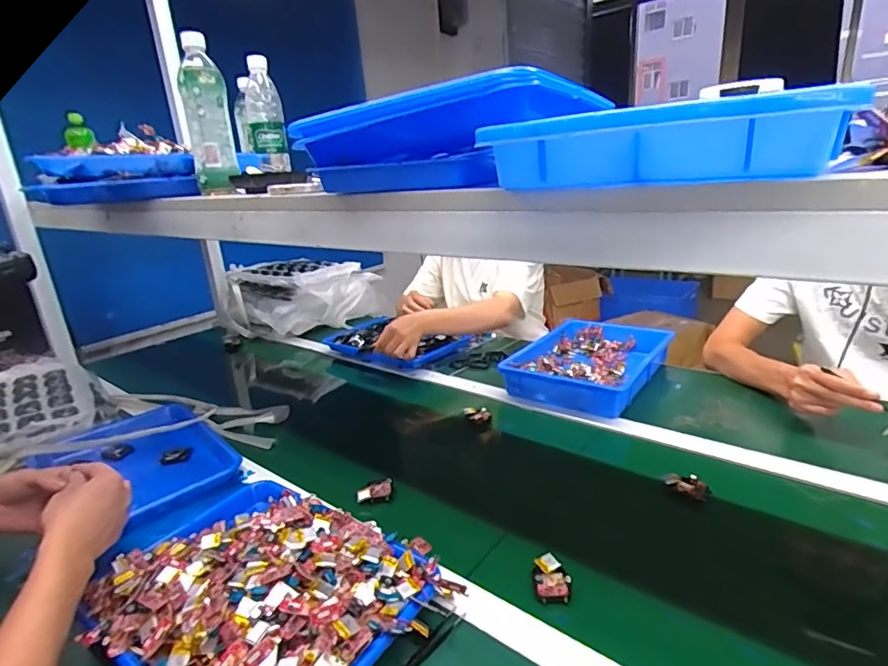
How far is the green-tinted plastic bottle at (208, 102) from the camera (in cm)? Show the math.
Endpoints: (190, 30), (224, 194)
Real size ≈ 24.4 cm
Size in the image = √((224 - 190)² + (194 - 30)²) = 167 px
Focal length ≈ 500 px
Depth = focal length · real size / size in the image = 500 · 24.4 / 167 = 73.1 cm
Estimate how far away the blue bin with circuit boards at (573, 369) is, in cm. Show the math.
Endpoints: (501, 361), (651, 378)
Real size ≈ 31.6 cm
Size in the image = √((651 - 501)² + (378 - 361)²) = 151 px
Depth = focal length · real size / size in the image = 500 · 31.6 / 151 = 104.6 cm
